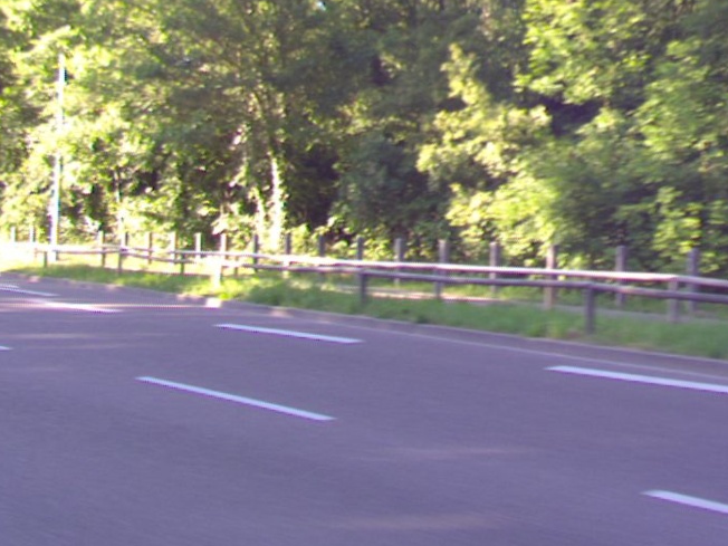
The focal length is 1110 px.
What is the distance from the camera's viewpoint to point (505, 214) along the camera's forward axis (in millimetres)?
20764

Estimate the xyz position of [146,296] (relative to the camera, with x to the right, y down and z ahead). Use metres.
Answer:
(-3.77, 0.38, 21.49)

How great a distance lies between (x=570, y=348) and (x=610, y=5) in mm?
13870

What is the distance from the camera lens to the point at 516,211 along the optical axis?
20.5 m

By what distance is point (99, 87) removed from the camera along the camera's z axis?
28874 mm

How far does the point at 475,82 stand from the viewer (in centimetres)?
2328

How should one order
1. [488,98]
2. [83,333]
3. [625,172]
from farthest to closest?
[488,98]
[625,172]
[83,333]

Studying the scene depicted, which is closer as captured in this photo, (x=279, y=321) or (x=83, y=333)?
(x=83, y=333)

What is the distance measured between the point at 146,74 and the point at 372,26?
890 cm

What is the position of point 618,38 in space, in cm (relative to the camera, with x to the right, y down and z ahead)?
(512, -463, 2196)

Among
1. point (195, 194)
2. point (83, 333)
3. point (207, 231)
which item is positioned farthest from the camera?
point (195, 194)

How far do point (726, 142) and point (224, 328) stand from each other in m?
10.5

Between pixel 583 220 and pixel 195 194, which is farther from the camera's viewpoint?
pixel 195 194

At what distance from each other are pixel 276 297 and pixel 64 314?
9.64ft

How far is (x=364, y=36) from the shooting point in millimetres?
32777

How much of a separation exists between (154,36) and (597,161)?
39.4 feet

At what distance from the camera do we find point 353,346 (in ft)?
41.1

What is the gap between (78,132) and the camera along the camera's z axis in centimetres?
3588

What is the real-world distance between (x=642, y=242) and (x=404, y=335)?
19.6 ft

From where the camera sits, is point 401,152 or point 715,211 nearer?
point 715,211

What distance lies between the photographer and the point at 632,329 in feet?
38.1

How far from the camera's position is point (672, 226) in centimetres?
1727

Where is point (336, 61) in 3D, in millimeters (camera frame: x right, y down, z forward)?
(-720, -5907, 32631)
